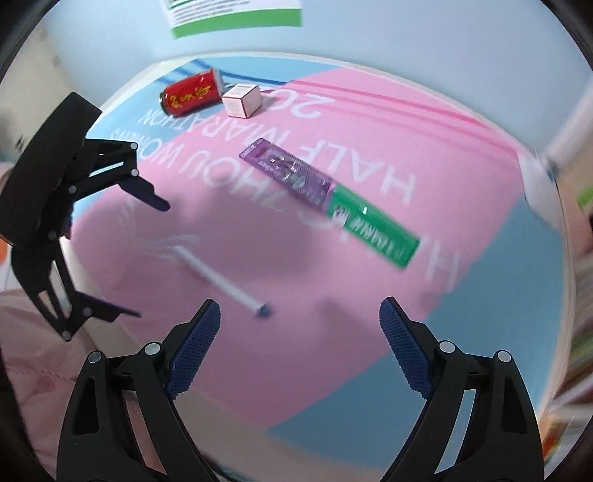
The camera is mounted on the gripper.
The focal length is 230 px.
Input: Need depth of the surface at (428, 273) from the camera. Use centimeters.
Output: Estimated at 20.1 cm.
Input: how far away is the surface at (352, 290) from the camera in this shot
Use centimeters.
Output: Looks like 20.1 cm.
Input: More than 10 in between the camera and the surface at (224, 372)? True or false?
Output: false
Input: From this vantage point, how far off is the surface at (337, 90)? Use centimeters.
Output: I'd estimate 32.2 cm.
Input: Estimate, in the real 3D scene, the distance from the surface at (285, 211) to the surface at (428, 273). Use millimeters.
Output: I'd say 162 mm.
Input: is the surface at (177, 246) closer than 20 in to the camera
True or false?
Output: true
